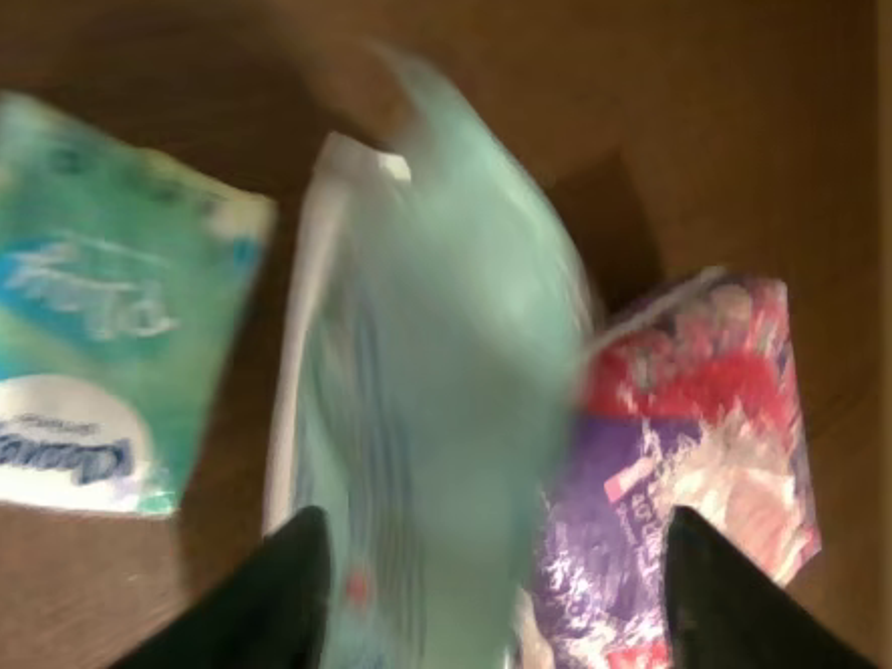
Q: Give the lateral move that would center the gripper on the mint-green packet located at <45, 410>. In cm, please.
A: left by 8.7
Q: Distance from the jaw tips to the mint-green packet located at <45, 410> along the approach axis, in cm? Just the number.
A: 3.5
